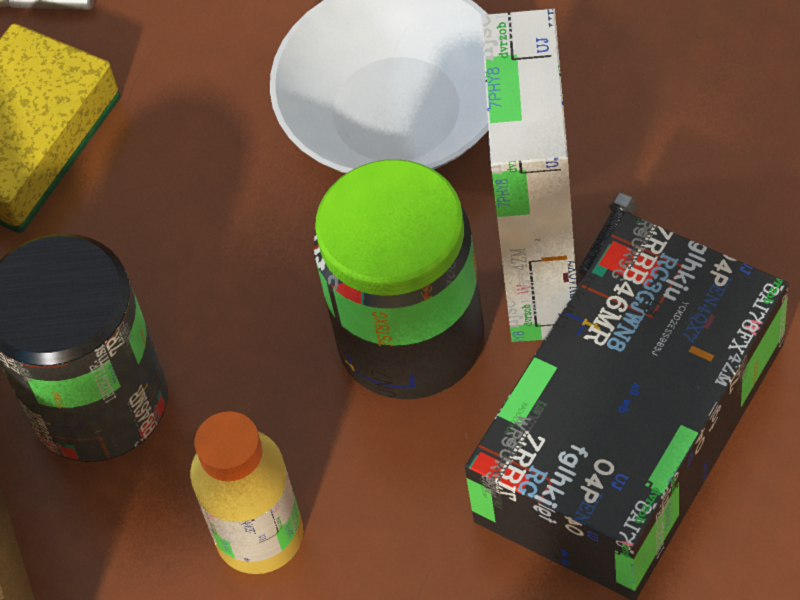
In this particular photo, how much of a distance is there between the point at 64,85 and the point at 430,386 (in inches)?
10.86

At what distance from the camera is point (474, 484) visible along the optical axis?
112.8 centimetres

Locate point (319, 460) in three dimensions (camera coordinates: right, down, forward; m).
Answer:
(-0.041, 0.082, 1.196)

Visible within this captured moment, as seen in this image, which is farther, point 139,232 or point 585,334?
point 139,232

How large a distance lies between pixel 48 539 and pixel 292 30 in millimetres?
313

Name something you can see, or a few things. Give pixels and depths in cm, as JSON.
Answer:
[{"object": "jar", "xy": [399, 278], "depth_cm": 111.0}]

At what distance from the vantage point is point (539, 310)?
119.3cm

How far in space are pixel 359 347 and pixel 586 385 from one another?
11.8cm

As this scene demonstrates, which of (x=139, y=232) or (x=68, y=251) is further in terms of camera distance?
(x=139, y=232)

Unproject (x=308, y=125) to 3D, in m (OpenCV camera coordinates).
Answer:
(-0.050, -0.095, 1.286)

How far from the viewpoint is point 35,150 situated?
127.3 centimetres

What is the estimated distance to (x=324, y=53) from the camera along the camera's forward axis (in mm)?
1309

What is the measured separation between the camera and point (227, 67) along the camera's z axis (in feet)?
4.366

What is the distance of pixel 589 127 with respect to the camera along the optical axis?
4.216ft

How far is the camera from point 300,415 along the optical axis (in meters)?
1.211

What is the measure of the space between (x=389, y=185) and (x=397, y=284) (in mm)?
54

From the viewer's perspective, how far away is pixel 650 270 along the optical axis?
1.161m
